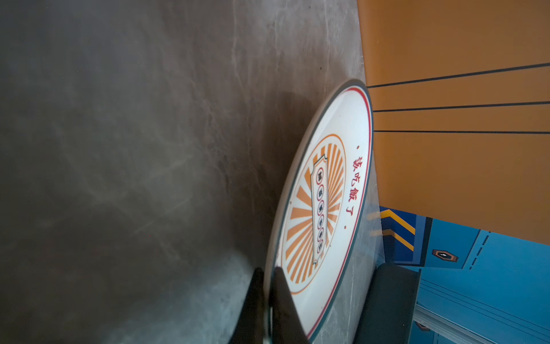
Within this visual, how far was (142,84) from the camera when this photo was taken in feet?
0.209

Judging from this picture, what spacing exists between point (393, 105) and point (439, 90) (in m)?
0.050

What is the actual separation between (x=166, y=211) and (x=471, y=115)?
331 millimetres

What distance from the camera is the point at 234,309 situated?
110 millimetres

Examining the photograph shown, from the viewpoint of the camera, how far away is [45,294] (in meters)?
0.053

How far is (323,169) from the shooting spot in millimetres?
148

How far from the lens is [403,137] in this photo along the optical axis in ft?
0.970

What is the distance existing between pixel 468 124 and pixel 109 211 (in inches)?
13.89

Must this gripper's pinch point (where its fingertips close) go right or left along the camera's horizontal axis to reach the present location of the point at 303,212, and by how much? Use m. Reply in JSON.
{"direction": "right", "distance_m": 0.025}

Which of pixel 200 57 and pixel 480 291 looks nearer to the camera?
pixel 200 57

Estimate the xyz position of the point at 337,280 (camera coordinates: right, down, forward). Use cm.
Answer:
(6.9, 10.4, 19.2)

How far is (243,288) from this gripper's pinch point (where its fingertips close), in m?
0.027

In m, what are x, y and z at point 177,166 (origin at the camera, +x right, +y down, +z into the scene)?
(-0.035, -0.001, 0.075)

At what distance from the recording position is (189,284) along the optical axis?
3.39 inches

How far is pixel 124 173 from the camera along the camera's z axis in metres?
0.063

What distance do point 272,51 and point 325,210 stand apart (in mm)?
120

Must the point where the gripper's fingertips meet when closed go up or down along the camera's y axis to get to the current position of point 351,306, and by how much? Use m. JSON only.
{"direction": "down", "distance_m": 0.147}

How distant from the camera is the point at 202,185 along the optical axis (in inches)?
3.32

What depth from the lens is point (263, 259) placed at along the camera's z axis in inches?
4.82

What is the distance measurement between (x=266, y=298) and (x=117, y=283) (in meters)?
0.052

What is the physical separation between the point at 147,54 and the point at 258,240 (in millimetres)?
99

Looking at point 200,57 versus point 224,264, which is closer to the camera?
point 200,57

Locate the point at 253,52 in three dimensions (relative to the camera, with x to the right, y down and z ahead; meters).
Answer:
(-0.007, -0.054, 0.096)

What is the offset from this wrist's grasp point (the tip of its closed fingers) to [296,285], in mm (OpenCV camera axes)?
(21, 28, 46)

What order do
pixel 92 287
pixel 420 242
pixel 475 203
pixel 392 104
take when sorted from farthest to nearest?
pixel 420 242 → pixel 475 203 → pixel 392 104 → pixel 92 287

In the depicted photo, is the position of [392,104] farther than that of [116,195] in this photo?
Yes

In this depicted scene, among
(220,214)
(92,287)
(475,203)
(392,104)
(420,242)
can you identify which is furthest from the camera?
(420,242)
